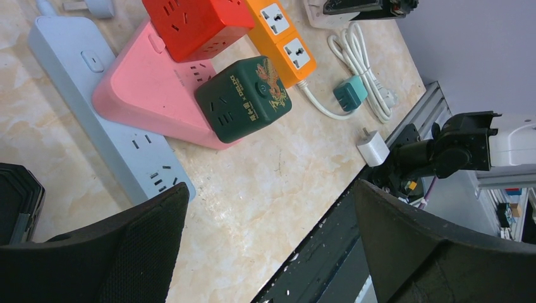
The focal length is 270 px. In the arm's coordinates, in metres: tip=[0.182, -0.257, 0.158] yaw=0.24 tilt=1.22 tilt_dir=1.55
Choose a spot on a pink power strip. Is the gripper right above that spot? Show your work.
Pink power strip: pixel (144, 99)
Where the gripper would land: (184, 204)
Offset right in the image ≈ -0.057 m
Offset up in the image ≈ 0.070 m
Image right, in the arm's axes = (cos(yaw), sin(yaw)) = (cos(0.24), sin(0.24)) = (0.971, 0.238)
Image up, in the arm's axes = (-sin(yaw), cos(yaw)) = (-0.238, 0.971)
Move = offset right × image right + offset up × image up = -0.057 × (0.971, 0.238) + 0.070 × (-0.238, 0.971) = (-0.072, 0.054) m
Target = tip + move = (0.182, -0.257) + (-0.072, 0.054) = (0.110, -0.203) m
Length of the move = √((-0.072)² + 0.054²) = 0.090 m
Lined up (within 0.02 m)? 0.090 ≥ 0.02, so no
